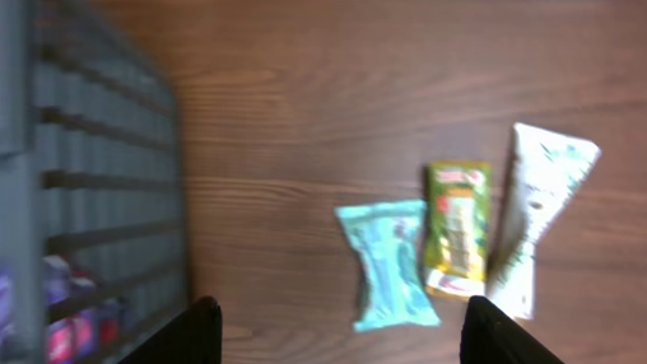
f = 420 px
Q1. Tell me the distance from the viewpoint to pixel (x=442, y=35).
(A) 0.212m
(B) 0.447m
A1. B

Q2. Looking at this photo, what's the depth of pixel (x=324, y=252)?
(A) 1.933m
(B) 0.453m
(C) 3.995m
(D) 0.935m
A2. B

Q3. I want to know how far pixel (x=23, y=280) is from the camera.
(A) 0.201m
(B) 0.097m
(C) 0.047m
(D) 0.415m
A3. A

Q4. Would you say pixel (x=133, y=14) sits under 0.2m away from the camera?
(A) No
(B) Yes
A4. A

